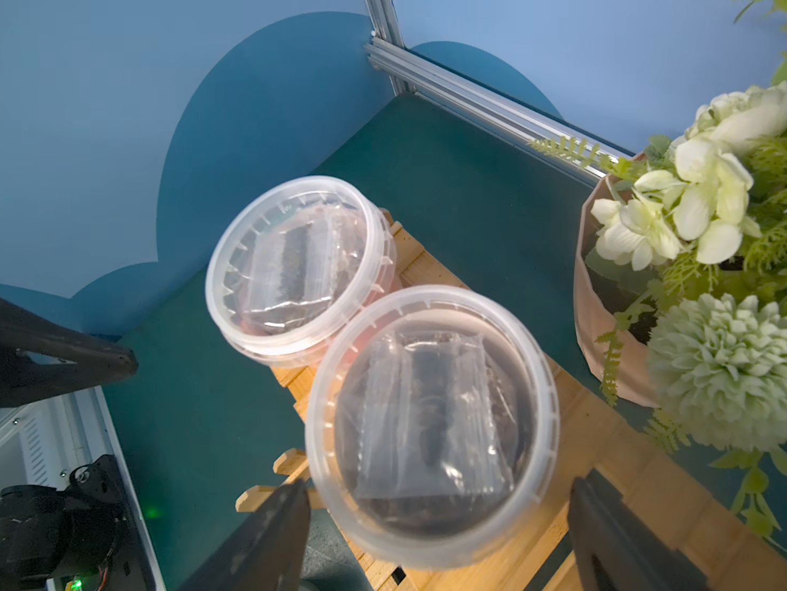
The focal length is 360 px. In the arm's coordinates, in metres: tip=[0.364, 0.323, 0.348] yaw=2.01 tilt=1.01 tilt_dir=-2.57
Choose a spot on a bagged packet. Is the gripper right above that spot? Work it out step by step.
Bagged packet: at (429, 416)
Spot straight below the gripper: (434, 506)
Error right in the image ~ 0.000 m
Error up in the image ~ 0.020 m
Image right, in the arm's axes = (cos(yaw), sin(yaw)) = (cos(2.01), sin(2.01)) = (-0.425, 0.905)
Image up, in the arm's axes = (-sin(yaw), cos(yaw)) = (-0.905, -0.425)
Move = error right * image right + error up * image up = 0.000 * (-0.425, 0.905) + 0.020 * (-0.905, -0.425) = (-0.018, -0.009) m
Target = tip + move = (0.364, 0.323) + (-0.018, -0.009) = (0.346, 0.314) m
Length of the move = sqrt((-0.018)**2 + (-0.009)**2) = 0.02012 m
Lined up (within 0.02 m)? 0.02012 >= 0.02, so no
